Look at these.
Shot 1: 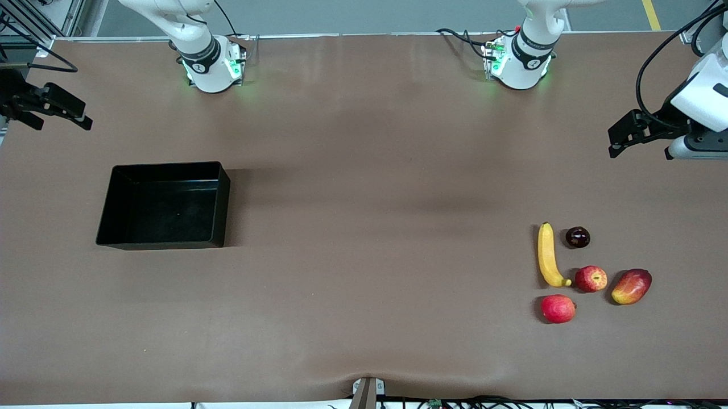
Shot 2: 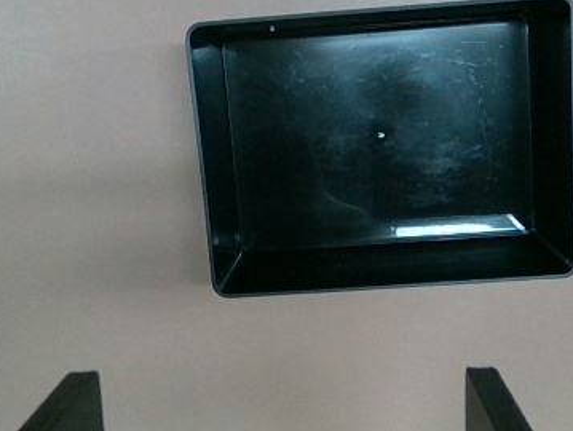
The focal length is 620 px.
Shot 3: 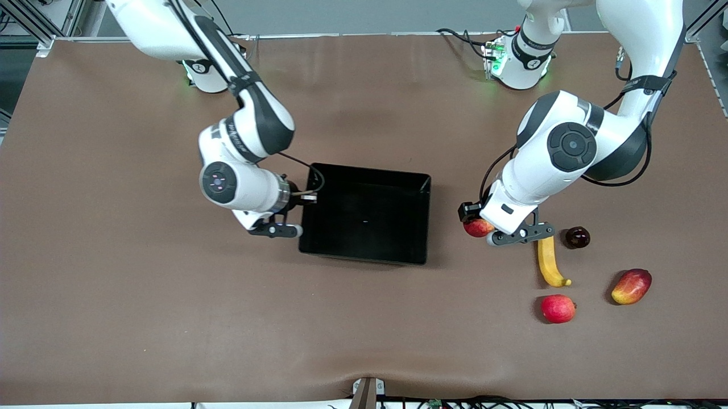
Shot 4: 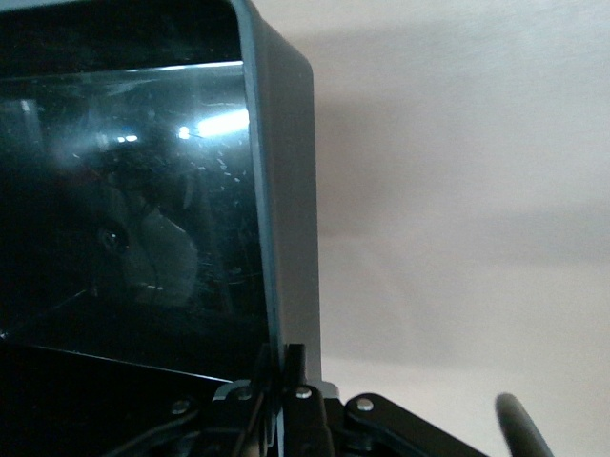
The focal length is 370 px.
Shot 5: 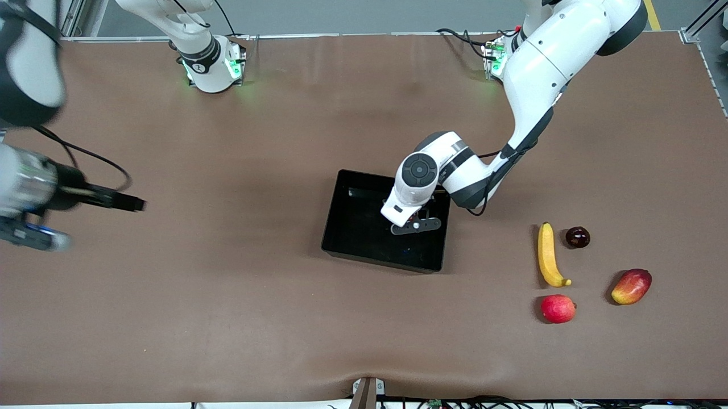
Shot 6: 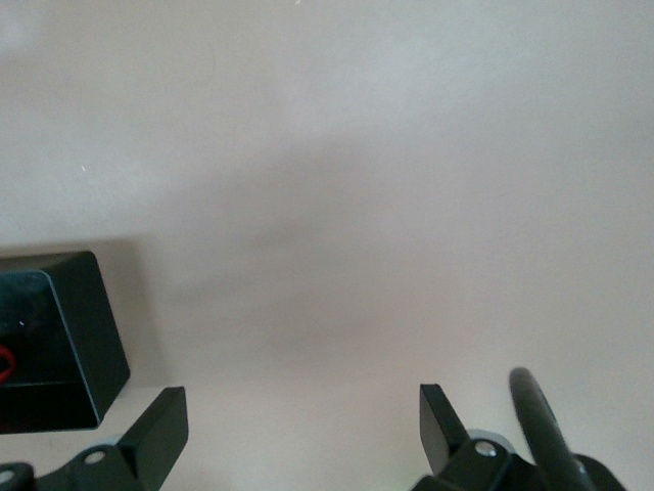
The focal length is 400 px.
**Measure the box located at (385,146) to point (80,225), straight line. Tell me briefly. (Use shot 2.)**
Straight line: 33.5 centimetres.

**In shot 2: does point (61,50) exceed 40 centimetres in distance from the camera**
yep

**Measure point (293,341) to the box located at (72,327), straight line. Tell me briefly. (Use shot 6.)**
Roughly 29.6 centimetres in a straight line.

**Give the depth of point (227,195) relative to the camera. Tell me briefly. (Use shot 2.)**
The depth is 61.7 centimetres.

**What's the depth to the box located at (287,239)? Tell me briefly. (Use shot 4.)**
About 13.7 centimetres from the camera.

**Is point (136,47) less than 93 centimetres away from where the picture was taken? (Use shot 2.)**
yep

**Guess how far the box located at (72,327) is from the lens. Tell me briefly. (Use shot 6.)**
About 49.7 centimetres.

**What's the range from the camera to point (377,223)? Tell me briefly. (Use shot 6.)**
I'd estimate 54.3 centimetres.

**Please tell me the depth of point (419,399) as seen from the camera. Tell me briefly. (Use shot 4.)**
Somewhere near 33.6 centimetres.

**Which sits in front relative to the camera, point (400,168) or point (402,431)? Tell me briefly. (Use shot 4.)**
Looks like point (402,431).

